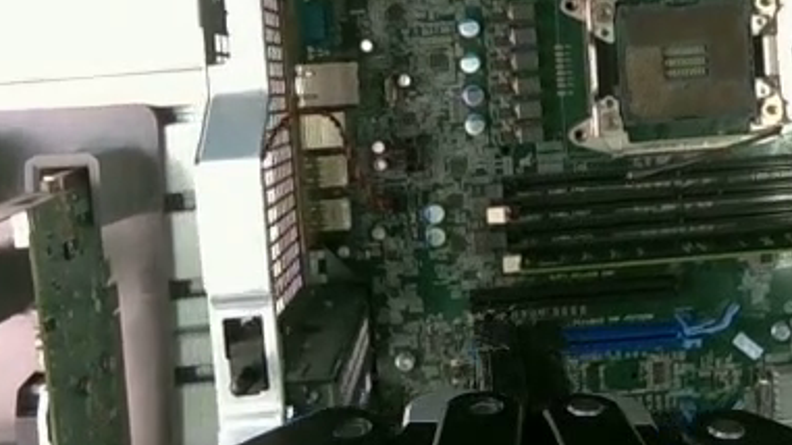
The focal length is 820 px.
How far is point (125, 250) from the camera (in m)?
0.365
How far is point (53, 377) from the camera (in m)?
0.289
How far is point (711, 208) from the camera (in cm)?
35.0
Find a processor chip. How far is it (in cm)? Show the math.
Location: (687, 53)
Edges: (619, 67), (752, 55)
Size in the image = sqrt((752 - 619)^2 + (67 - 55)^2) = 134 px
Real size: about 5.7 cm
Depth = focal length * real size / size in the image = 820 * 5.7 / 134 = 34.9 cm
